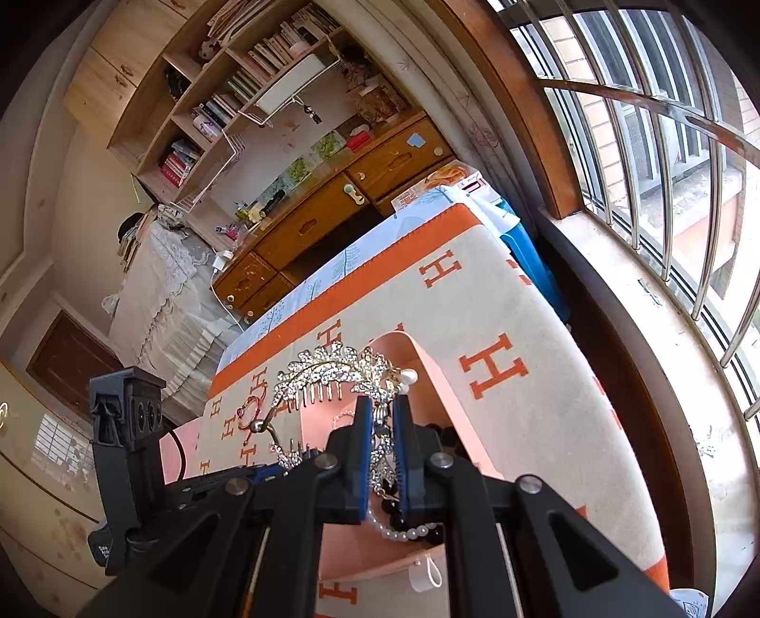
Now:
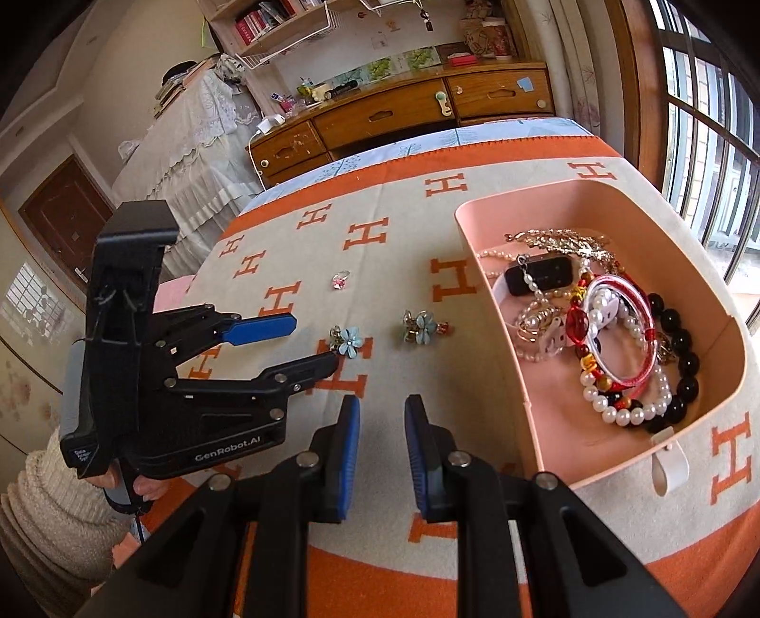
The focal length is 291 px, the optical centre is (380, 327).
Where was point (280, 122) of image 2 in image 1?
[230, 258]
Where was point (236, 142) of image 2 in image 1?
[201, 283]
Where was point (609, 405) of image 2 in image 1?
[390, 530]
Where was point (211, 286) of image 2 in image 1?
[210, 446]
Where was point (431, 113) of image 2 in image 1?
[347, 207]
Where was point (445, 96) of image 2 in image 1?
[352, 187]
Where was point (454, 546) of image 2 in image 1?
[337, 601]
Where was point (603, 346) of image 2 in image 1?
hidden
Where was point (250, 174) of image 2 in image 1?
[222, 309]
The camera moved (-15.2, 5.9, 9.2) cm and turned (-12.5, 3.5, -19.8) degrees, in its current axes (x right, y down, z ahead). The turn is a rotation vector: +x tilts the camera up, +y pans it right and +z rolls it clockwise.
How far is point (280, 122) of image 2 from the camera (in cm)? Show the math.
Same point in image 1: (230, 258)
Lens distortion: too large to triangulate
Depth by eye ≈ 92.9 cm
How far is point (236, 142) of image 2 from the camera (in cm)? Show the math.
Same point in image 1: (201, 283)
Lens distortion: too large to triangulate
Depth by eye ≈ 101.6 cm
